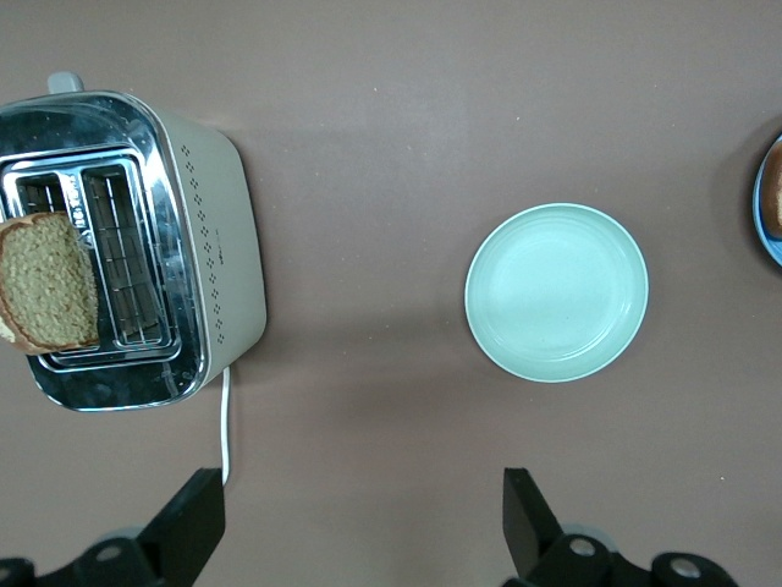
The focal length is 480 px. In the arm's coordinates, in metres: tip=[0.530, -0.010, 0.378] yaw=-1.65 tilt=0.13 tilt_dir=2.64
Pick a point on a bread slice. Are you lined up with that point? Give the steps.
Bread slice: pixel (47, 280)
Spot straight below the gripper: (404, 283)
Offset right in the picture ≈ -0.264 m
Offset up in the picture ≈ 0.040 m
Picture right, in the arm's axes = (cos(yaw), sin(yaw)) = (cos(-1.65), sin(-1.65)) = (-0.079, -0.997)
Picture up, in the arm's axes = (-sin(yaw), cos(yaw)) = (0.997, -0.079)
Move = offset right · picture right + offset up · picture up = -0.264 · (-0.079, -0.997) + 0.040 · (0.997, -0.079) = (0.061, 0.260) m
Goal = tip + move = (0.530, -0.010) + (0.061, 0.260) = (0.591, 0.250) m
Length of the move = √(0.061² + 0.260²) = 0.267 m
Lined up (within 0.02 m)? 0.267 ≥ 0.02, so no
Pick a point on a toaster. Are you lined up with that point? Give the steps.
Toaster: pixel (148, 182)
Spot straight below the gripper: (404, 283)
Offset right in the picture ≈ -0.183 m
Offset up in the picture ≈ 0.111 m
Picture right, in the arm's axes = (cos(yaw), sin(yaw)) = (cos(-1.65), sin(-1.65)) = (-0.079, -0.997)
Picture up, in the arm's axes = (-sin(yaw), cos(yaw)) = (0.997, -0.079)
Move = offset right · picture right + offset up · picture up = -0.183 · (-0.079, -0.997) + 0.111 · (0.997, -0.079) = (0.125, 0.174) m
Goal = tip + move = (0.530, -0.010) + (0.125, 0.174) = (0.655, 0.164) m
Length of the move = √(0.125² + 0.174²) = 0.214 m
Lined up (within 0.02 m)? 0.214 ≥ 0.02, so no
